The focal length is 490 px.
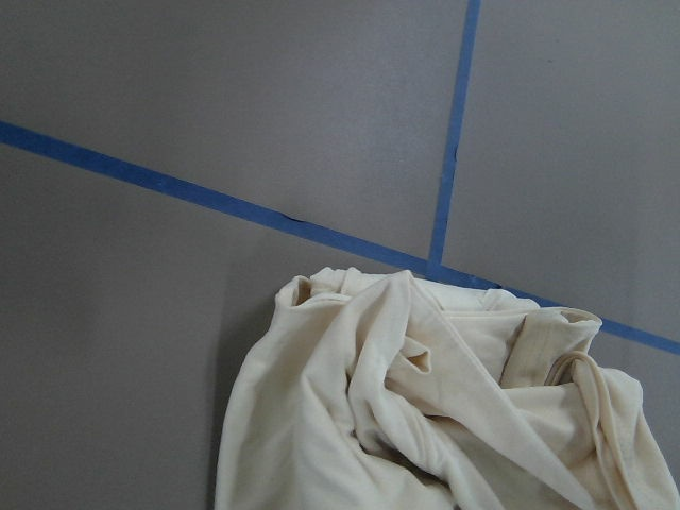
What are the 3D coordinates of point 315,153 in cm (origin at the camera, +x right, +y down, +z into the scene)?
(-1.5, -6.1, 28.9)

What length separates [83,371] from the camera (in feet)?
0.753

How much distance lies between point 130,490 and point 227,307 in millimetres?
96

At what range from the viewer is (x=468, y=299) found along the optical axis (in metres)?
0.299

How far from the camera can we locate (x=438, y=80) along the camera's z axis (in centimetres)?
33.1

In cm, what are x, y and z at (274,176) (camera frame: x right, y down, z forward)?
(-3.7, -4.5, 27.7)

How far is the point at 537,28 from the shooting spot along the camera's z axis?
14.73 inches

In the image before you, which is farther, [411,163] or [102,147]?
[411,163]

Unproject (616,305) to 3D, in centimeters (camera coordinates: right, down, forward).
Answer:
(20.8, 3.6, 37.1)

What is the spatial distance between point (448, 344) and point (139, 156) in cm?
18.0

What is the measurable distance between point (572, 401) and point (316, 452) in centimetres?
15.8

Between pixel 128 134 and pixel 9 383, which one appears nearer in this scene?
pixel 9 383

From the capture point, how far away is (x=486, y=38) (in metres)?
0.352

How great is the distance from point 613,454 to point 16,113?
0.339 metres

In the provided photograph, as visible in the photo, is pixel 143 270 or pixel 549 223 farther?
pixel 549 223

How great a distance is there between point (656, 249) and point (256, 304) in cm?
32.8

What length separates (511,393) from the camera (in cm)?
28.9

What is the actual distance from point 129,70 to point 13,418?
17.4 cm

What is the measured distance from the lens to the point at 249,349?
0.261 m

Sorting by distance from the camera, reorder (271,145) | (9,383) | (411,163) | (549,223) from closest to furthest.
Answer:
(9,383) → (271,145) → (411,163) → (549,223)

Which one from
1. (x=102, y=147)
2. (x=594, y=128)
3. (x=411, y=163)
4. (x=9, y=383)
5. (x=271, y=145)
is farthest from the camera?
(x=594, y=128)

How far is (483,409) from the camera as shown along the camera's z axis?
0.796ft

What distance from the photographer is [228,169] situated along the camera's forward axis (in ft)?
0.878
